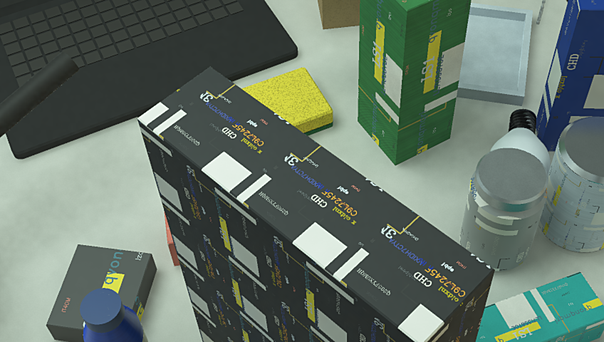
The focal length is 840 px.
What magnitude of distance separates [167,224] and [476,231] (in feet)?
0.898

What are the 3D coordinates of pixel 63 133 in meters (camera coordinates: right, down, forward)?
(-0.245, -0.038, 0.861)

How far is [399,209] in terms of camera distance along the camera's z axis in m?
0.431

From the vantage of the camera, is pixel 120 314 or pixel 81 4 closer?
pixel 120 314

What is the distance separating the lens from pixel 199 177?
1.515 feet

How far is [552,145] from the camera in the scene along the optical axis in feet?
2.719

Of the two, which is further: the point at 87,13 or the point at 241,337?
the point at 87,13

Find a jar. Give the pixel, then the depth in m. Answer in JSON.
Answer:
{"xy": [504, 207], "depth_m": 0.678}

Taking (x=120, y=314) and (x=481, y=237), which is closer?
(x=120, y=314)

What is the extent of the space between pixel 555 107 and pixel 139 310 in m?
0.424

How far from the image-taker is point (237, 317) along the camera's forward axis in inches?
22.68

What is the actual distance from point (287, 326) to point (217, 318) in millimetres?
122

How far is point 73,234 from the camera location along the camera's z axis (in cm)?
79.8

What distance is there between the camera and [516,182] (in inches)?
26.86

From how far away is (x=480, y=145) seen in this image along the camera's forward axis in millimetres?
845

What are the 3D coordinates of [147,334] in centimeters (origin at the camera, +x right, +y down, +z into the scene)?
(-13.5, 14.2, 73.0)

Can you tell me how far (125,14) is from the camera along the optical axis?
38.15 inches

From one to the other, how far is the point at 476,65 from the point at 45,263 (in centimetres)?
49.0
